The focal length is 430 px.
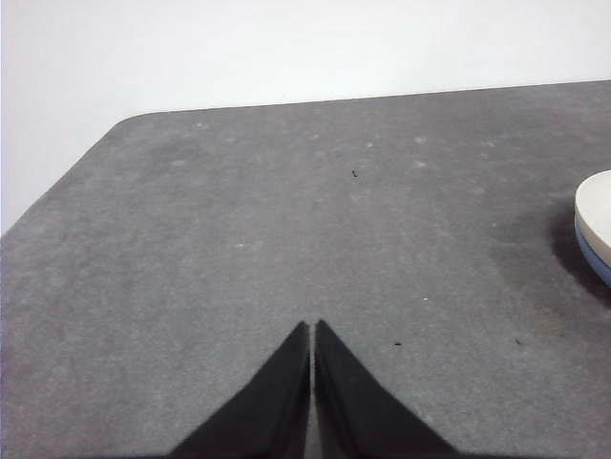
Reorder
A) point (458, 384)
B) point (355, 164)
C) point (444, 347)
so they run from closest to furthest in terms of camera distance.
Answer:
point (458, 384) < point (444, 347) < point (355, 164)

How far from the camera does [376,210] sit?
406 mm

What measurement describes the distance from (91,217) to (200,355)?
9.16 inches

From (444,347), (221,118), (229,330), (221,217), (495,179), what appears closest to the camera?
(444,347)

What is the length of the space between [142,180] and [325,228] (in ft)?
0.773

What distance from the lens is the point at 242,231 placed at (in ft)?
1.277

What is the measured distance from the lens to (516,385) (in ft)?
0.785

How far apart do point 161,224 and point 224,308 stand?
14.4 centimetres

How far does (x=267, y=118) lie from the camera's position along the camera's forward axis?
0.652 metres

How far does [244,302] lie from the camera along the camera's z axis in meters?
0.310

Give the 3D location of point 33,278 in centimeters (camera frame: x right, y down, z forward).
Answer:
(-22.3, 3.9, 34.8)

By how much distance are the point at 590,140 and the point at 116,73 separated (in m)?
0.658

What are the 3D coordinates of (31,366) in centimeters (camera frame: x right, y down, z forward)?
(-17.6, 8.5, 27.2)

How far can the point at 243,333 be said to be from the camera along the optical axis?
28.5 centimetres

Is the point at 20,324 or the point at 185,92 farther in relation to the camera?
the point at 185,92

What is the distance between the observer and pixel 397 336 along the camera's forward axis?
0.274 m

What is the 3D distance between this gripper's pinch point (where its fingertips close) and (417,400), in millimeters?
140

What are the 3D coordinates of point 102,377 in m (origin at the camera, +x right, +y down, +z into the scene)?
(-0.126, 0.088, 0.262)

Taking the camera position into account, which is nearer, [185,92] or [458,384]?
[458,384]

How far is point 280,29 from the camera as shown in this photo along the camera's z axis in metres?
0.643

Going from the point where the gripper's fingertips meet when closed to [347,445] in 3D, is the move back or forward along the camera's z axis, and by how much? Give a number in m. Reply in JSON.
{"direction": "back", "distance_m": 0.049}

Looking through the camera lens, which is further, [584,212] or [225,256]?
[225,256]

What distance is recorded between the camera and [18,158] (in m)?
0.729

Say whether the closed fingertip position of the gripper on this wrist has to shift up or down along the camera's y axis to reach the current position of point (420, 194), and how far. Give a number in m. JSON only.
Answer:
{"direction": "up", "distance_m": 0.065}

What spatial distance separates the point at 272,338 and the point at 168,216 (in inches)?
7.84

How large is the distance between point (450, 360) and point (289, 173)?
28.9 centimetres

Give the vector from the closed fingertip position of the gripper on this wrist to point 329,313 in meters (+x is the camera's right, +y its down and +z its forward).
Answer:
(0.011, 0.027, 0.173)
